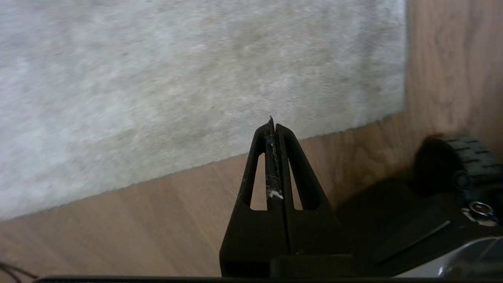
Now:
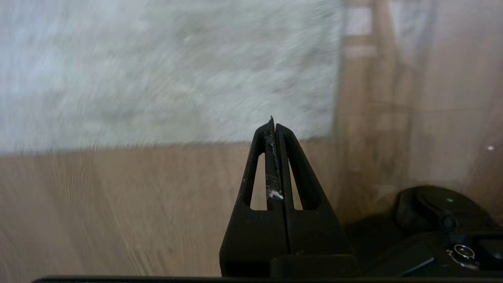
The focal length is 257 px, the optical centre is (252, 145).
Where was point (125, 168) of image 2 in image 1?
[203, 184]
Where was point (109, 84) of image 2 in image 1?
[176, 112]
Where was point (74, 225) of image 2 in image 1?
[164, 242]
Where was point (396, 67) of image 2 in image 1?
[470, 22]
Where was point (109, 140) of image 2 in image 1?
[185, 163]
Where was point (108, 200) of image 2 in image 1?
[192, 214]
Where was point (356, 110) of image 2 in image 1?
[427, 78]
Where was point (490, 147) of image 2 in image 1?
out of view
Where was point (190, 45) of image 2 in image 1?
[250, 55]
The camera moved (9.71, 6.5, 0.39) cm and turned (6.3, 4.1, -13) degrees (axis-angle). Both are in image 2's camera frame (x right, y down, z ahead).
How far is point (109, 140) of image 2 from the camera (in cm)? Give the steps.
In image 1: (185, 163)
Lens distortion: small
Corrected for the turn = (185, 163) rotated by (-6.3, -4.1, 13) degrees = (159, 174)
Parallax in x = 159 - 109 = 50 px
Pixels from centre = 159 - 252 = -93 px
Depth = (focal length · move right - pixels from centre · move ahead) / parallax = (257 · 9.71 - (-93) · 0.39) / 50 = (2495.47 - (-36.27)) / 50 = 2531.74 / 50 = 50.6 cm
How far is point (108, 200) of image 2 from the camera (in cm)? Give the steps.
In image 1: (192, 214)
Lens distortion: small
Corrected for the turn = (192, 214) rotated by (-6.3, -4.1, 13) degrees = (152, 228)
Parallax in x = 152 - 108 = 44 px
Pixels from centre = 152 - 252 = -100 px
Depth = (focal length · move right - pixels from centre · move ahead) / parallax = (257 · 9.71 - (-100) · 0.39) / 44 = (2495.47 - (-39)) / 44 = 2534.47 / 44 = 57.6 cm
